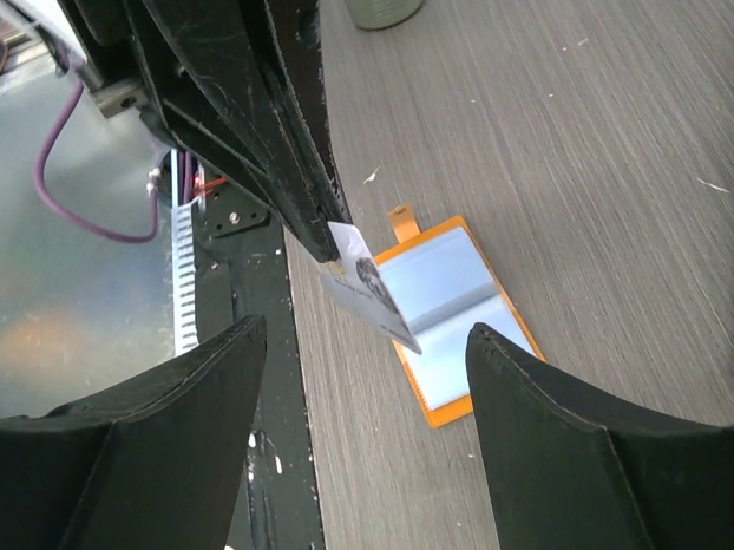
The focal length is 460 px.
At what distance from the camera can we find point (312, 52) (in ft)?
0.431

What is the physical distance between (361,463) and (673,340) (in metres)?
0.258

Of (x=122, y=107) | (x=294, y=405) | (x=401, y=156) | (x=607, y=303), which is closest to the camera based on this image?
(x=122, y=107)

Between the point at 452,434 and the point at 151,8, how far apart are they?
1.113 feet

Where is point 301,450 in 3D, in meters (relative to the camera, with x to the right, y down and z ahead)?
(-0.055, 0.148, 0.391)

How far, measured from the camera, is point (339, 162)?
18.71 inches

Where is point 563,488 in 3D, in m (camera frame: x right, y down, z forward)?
(0.031, 0.034, 0.073)

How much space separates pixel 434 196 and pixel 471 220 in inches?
1.68

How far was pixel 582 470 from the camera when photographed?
0.219 feet

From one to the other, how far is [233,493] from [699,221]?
39.8 cm

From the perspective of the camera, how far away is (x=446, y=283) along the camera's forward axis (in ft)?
1.289

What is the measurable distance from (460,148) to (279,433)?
31.0cm

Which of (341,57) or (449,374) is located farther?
(341,57)

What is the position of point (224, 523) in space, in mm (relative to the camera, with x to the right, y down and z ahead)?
(-34, 60, 111)

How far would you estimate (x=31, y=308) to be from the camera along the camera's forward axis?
0.524 m

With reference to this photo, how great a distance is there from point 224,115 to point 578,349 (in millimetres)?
323

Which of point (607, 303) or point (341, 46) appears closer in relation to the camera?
point (607, 303)

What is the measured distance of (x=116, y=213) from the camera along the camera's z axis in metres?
0.536

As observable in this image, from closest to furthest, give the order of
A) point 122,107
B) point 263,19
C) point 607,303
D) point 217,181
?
point 263,19 < point 122,107 < point 607,303 < point 217,181

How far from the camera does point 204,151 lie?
17.3 centimetres

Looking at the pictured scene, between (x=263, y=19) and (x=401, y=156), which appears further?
(x=401, y=156)

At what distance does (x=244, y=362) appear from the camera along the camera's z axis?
0.125 m

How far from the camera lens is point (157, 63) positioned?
135mm
